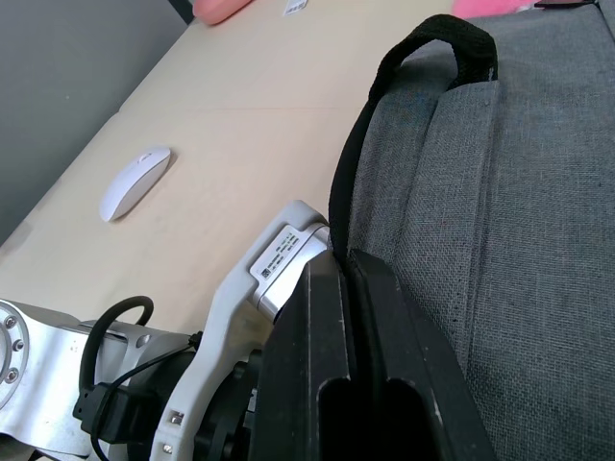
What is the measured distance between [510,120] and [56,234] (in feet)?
1.813

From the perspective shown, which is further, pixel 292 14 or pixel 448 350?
pixel 292 14

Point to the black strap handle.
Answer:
(423,49)

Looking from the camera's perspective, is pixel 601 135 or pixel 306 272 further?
pixel 601 135

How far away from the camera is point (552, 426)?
0.076 m

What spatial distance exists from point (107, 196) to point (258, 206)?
0.242 metres

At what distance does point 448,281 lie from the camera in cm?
9.1

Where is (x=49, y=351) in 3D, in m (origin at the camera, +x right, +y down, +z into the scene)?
(-0.113, 0.055, 0.163)

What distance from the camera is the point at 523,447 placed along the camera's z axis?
0.247 ft

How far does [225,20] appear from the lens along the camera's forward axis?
65.4 centimetres

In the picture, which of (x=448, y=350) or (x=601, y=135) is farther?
(x=601, y=135)

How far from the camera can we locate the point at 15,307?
0.587 feet

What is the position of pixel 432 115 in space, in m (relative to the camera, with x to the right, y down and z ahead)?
(0.043, -0.038, 0.128)

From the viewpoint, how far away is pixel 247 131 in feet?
1.335

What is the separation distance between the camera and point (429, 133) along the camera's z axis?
0.402ft

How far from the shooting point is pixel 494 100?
0.396ft

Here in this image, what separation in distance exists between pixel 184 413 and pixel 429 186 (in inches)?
4.10

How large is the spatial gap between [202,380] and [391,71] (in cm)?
12.7
